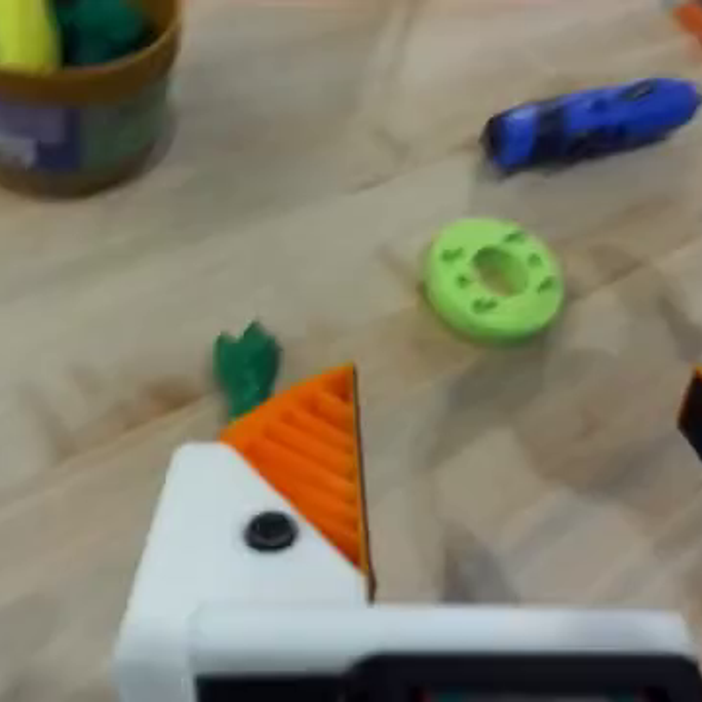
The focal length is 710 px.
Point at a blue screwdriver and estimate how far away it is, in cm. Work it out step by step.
Pixel: (570, 127)
Edges: (585, 89), (600, 154)
Apparent span = √((600 − 585)² + (154 − 89)²) = 67 px
Physical span ≈ 4.9 cm
Distance from the camera = focal length × physical span ÷ apparent span = 710 × 4.9 ÷ 67 = 51.9 cm
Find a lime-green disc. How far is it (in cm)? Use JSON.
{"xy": [492, 266], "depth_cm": 46.1}
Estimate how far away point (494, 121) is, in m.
0.50
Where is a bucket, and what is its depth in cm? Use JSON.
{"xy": [59, 129], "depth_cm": 35.5}
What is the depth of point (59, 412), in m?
0.35
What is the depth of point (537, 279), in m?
0.45
